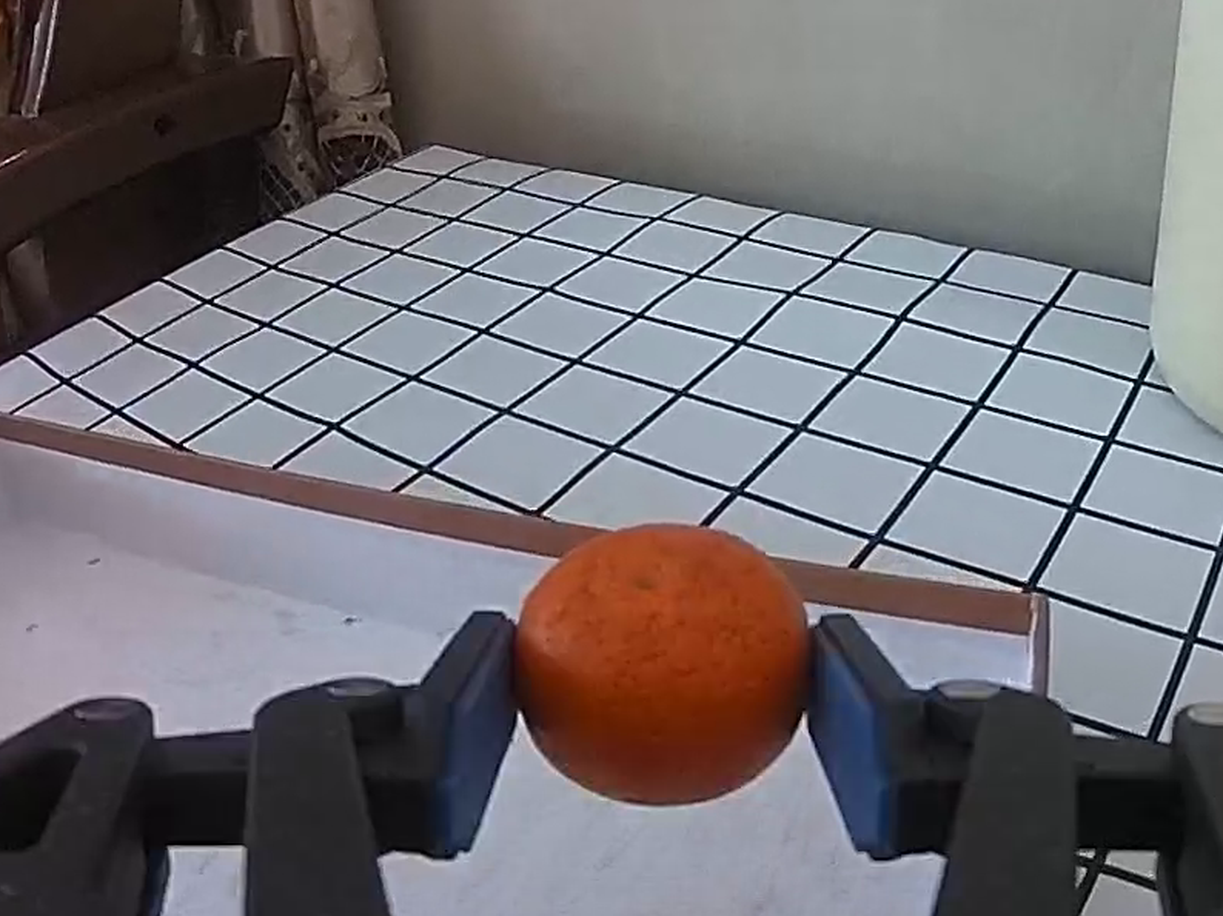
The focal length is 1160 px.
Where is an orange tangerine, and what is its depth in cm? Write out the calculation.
Pixel: (663, 667)
Edges: (515, 665), (809, 665)
Size in the image = 809 - 515 = 294 px
Physical size ≈ 3.3 cm
Distance from the camera = focal length × physical size / size in the image = 1160 × 3.3 / 294 = 13.0 cm
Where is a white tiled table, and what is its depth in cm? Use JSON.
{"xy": [692, 337], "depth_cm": 43.5}
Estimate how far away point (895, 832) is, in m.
0.094
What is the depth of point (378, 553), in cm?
28.7
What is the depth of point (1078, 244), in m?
0.486
